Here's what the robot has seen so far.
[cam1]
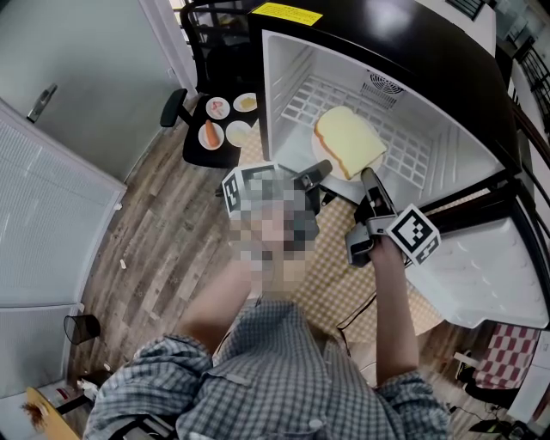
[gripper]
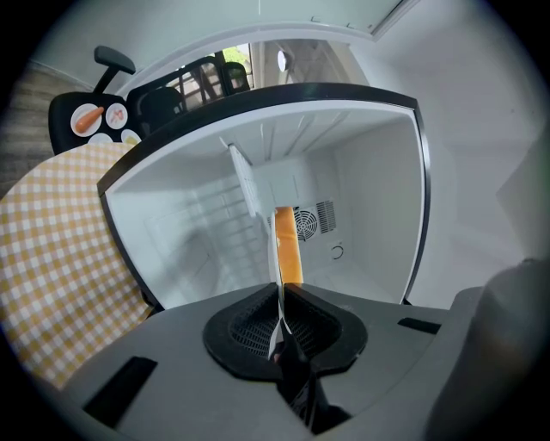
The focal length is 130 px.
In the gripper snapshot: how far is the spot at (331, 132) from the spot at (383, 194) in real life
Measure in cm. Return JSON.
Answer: {"estimate_cm": 14.4}
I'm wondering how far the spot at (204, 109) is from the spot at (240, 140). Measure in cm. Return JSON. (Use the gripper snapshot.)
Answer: {"estimate_cm": 4.8}
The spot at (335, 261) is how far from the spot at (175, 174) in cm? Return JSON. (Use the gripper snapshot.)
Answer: {"estimate_cm": 44.1}
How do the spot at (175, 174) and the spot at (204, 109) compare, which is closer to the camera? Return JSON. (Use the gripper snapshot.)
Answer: {"estimate": "spot at (204, 109)"}
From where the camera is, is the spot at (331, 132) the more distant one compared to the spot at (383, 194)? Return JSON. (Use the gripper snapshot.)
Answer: {"estimate": false}
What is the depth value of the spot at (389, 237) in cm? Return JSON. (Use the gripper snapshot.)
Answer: {"estimate_cm": 20.4}
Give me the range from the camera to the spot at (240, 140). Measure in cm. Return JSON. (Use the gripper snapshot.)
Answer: {"estimate_cm": 12.3}
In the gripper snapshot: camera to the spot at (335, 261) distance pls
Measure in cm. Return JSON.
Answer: {"estimate_cm": 38.1}
